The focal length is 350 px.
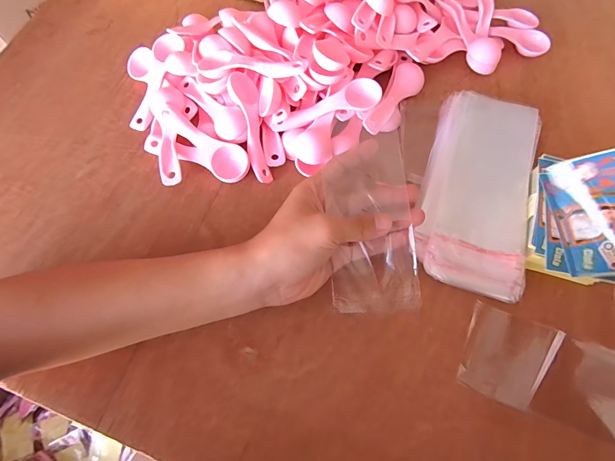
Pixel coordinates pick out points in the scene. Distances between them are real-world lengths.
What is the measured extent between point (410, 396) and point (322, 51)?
0.314m

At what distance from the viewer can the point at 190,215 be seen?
0.342 m

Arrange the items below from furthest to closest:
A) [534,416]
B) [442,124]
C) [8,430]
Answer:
1. [8,430]
2. [442,124]
3. [534,416]

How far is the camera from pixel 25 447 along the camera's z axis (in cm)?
80.3

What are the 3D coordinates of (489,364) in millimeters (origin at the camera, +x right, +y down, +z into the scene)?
(153, 112, 297)

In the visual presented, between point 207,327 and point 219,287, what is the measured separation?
72mm

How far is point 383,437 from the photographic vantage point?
28.1 centimetres

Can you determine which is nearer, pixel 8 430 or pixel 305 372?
pixel 305 372

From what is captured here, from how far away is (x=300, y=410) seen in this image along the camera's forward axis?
0.287 metres

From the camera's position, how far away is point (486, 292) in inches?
11.92

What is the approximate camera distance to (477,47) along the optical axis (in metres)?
0.391

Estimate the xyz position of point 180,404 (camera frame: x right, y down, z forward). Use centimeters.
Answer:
(-10.5, 14.3, 28.9)

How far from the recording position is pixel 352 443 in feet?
0.913

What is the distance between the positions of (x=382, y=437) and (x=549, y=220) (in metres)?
0.226

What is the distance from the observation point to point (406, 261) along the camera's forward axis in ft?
0.939

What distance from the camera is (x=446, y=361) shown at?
0.984 feet

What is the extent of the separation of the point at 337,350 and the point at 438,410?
0.092 metres

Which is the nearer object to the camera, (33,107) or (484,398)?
(484,398)

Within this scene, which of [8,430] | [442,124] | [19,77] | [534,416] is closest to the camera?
[534,416]

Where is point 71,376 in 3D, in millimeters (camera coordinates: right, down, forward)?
(-197, 121, 292)

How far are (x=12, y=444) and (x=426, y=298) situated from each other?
3.346 ft

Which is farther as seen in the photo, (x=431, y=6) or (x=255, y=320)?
(x=431, y=6)

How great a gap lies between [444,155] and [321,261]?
7.39 inches
